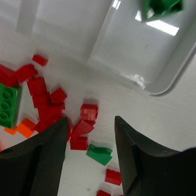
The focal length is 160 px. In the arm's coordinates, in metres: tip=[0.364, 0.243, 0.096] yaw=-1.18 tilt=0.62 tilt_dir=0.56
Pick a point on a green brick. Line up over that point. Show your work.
Green brick: pixel (161, 7)
Spot straight below the gripper: (98, 101)
Error right in the picture ≈ 0.061 m
Error up in the picture ≈ 0.097 m
Picture right, in the arm's axes = (cos(yaw), sin(yaw)) = (cos(-1.18), sin(-1.18)) = (0.381, -0.925)
Picture up, in the arm's axes = (-sin(yaw), cos(yaw)) = (0.925, 0.381)
Move = error right × picture right + error up × picture up = 0.061 × (0.381, -0.925) + 0.097 × (0.925, 0.381) = (0.113, -0.019) m
Goal = tip + move = (0.364, 0.243) + (0.113, -0.019) = (0.477, 0.224) m
Length of the move = √(0.113² + (-0.019)²) = 0.115 m
Lined up before moving (within 0.02 m)? 0.115 ≥ 0.02, so no
